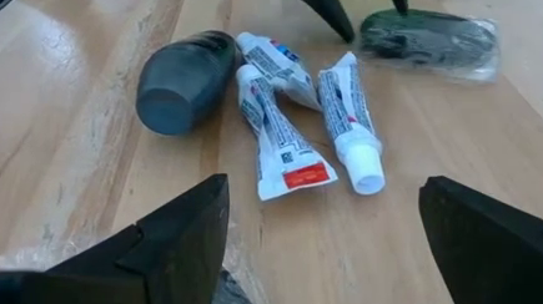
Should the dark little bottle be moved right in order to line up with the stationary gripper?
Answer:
Yes
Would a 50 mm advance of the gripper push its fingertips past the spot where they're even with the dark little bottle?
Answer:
No
